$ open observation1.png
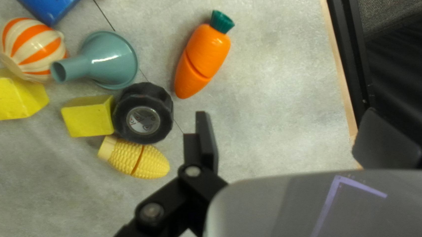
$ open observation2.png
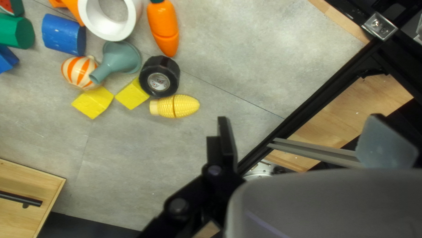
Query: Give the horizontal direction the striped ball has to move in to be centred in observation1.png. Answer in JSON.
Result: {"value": "right"}
